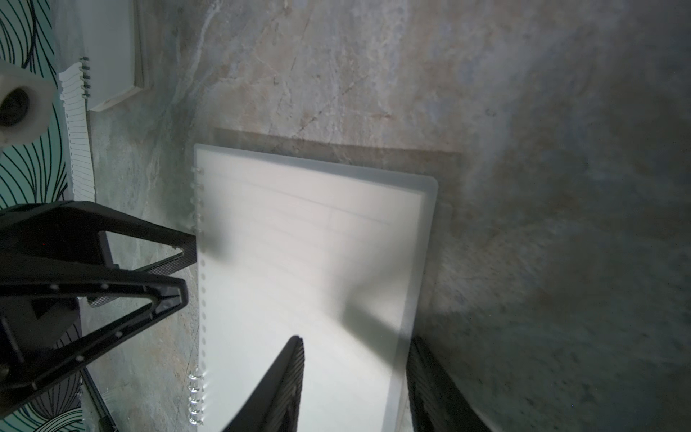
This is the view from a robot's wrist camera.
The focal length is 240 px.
Could you figure out which of the spot at pixel (492, 357) and the spot at pixel (78, 108) is farther away?
the spot at pixel (78, 108)
Could you figure out which of the spot at pixel (557, 64) and the spot at pixel (88, 413) is farther away?
the spot at pixel (88, 413)
Let me know the depth of the spot at pixel (491, 377). Roughly is fine. Say it as you would aloud.
eight centimetres
Camera-to-spot at pixel (545, 362) range? Roughly is fine. Say it as you would aloud.
eight centimetres
depth of the spot at pixel (279, 382)
Roughly is fine. Say it as you would aloud.
seven centimetres
